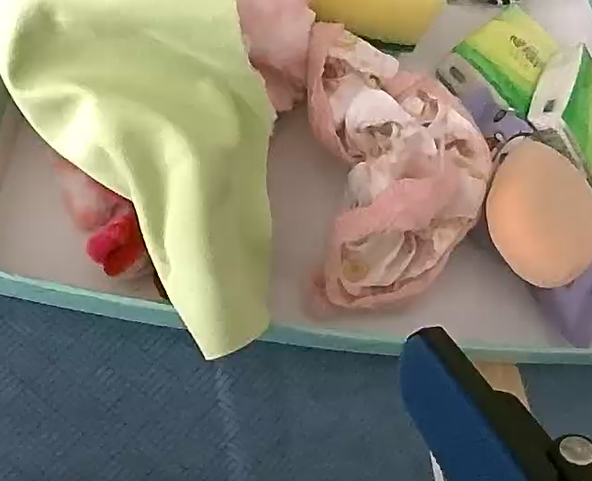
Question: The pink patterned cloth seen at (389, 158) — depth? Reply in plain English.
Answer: The z-distance from the camera to the pink patterned cloth seen at (389, 158) is 16.8cm.

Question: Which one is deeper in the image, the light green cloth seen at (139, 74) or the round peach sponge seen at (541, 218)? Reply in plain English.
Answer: Of the round peach sponge seen at (541, 218) and the light green cloth seen at (139, 74), the one with the larger depth is the round peach sponge.

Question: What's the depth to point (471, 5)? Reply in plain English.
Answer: Looking through the camera, point (471, 5) is about 27.2cm away.

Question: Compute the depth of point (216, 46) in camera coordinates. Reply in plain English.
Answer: In this image, the depth of point (216, 46) is roughly 13.3cm.

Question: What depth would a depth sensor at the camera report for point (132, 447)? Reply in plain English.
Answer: The range from the camera to point (132, 447) is 15.5cm.

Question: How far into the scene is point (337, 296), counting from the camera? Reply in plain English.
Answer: Looking through the camera, point (337, 296) is about 17.8cm away.

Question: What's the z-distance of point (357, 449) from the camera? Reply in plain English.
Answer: From the lens, point (357, 449) is about 17.5cm away.

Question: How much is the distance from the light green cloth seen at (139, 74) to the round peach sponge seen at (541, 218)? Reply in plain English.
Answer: The actual distance between the light green cloth seen at (139, 74) and the round peach sponge seen at (541, 218) is close to 13.5cm.

